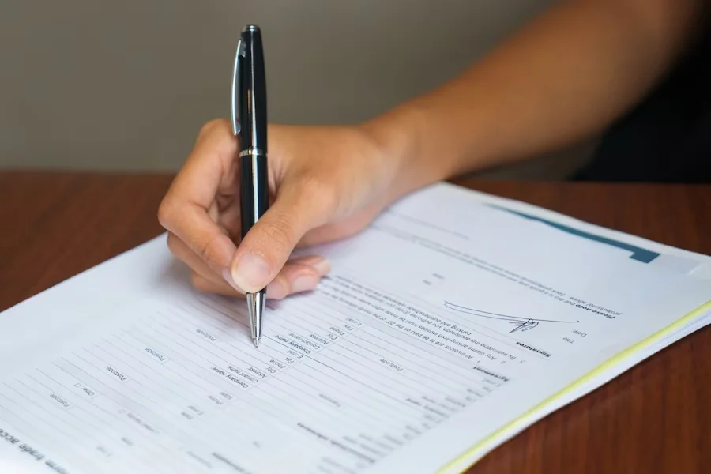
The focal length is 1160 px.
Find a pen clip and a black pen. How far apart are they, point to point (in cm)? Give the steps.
Pen clip: at (236, 87), depth ≈ 48.8 cm
Black pen: at (250, 145), depth ≈ 46.8 cm
Difference across the image ≈ 2.7 cm
Depth difference = 48.8 − 46.8 = 2.0 cm
Distance = √(difference across the image² + depth difference²) = √(2.7² + 2.0²) = 3.4 cm
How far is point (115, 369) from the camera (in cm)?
42.0
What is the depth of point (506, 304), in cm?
44.4
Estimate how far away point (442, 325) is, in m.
0.434
